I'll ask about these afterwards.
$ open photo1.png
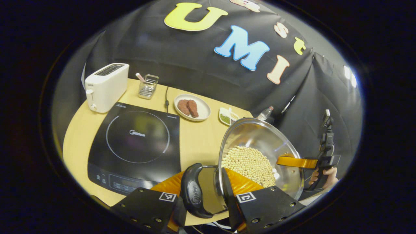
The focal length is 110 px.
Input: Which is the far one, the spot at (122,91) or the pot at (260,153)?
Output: spot at (122,91)
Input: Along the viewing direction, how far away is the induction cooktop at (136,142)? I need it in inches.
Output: 9.6
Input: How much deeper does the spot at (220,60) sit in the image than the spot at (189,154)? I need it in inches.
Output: 8.1
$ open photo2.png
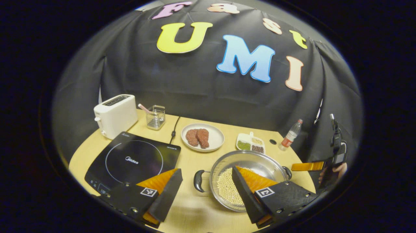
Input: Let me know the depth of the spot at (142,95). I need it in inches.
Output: 23.7
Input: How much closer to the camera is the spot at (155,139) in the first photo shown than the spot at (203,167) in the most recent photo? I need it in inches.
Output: 2.1
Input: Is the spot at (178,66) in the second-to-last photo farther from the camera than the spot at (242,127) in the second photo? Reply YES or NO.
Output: NO
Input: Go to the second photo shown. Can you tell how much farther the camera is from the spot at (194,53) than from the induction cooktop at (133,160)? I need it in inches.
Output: 9.7
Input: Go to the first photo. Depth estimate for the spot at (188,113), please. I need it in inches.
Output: 19.9
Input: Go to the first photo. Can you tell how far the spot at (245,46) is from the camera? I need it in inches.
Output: 19.1
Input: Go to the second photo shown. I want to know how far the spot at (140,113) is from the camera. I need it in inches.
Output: 24.4
